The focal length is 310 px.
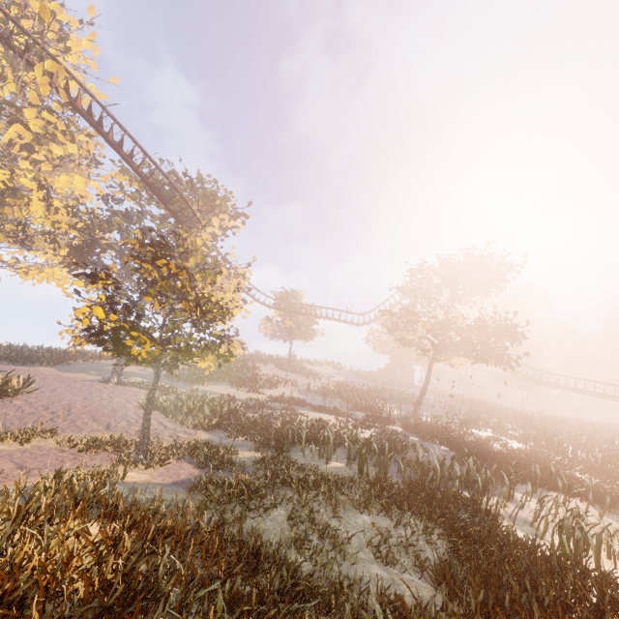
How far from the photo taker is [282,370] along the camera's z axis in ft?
147

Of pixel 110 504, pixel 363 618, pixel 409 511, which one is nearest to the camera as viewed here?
pixel 363 618

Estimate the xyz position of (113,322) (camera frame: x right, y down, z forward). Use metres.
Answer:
(-5.30, 0.35, 8.38)

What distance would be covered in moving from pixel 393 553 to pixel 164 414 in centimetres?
1288

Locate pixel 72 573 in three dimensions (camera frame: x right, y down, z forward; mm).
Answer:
(-2523, 2801, 3289)

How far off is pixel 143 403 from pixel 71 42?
1268 inches

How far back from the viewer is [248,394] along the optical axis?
93.2ft

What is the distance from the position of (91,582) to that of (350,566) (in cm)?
408

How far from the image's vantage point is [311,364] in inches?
2320

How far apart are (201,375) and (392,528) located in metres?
27.3

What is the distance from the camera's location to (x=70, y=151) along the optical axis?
28.7 meters

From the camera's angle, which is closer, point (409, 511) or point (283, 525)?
point (283, 525)

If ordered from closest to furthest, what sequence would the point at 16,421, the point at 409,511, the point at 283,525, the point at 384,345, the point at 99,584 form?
the point at 99,584 < the point at 283,525 < the point at 409,511 < the point at 16,421 < the point at 384,345

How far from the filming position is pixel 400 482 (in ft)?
33.9

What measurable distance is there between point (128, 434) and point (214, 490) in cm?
726

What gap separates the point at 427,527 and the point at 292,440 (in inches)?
287

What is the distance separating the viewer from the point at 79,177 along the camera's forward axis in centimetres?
2984

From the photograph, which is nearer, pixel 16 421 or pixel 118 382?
pixel 16 421

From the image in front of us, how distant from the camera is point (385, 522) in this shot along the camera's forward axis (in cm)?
720

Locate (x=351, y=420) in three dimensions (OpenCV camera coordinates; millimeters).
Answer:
(3233, 8509, 23781)

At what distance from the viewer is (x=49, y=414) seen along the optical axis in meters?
12.5

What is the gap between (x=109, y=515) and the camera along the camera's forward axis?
4.74 meters
